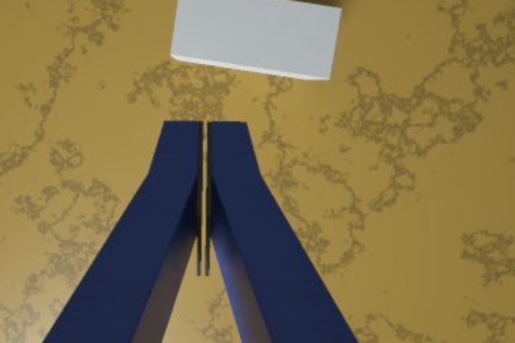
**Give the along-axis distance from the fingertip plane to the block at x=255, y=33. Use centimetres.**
roughly 12cm

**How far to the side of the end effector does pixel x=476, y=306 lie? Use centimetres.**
right 17cm

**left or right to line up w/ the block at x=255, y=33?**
right

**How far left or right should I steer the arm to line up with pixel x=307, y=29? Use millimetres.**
right 50mm

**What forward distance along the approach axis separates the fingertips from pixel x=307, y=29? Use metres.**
roughly 0.12m

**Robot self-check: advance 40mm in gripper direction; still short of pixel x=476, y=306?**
yes

